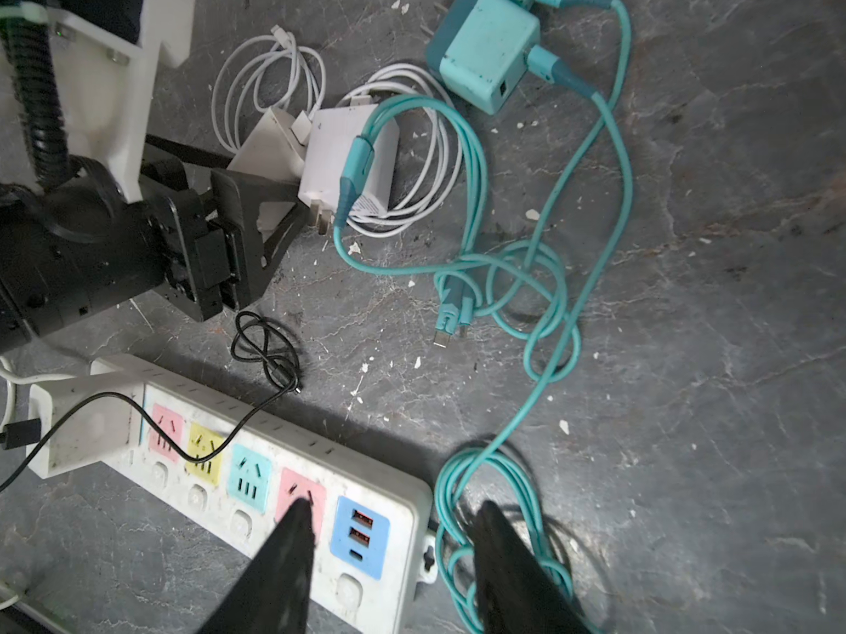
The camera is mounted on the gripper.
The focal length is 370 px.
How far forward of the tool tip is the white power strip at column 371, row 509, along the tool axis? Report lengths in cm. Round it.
7 centimetres
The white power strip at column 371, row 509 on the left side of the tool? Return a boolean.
True
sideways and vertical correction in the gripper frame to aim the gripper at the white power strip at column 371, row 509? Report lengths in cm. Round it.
Left 1 centimetre; down 10 centimetres
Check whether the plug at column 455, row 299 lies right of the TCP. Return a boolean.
True
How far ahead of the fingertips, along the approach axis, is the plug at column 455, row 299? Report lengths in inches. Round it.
5 inches
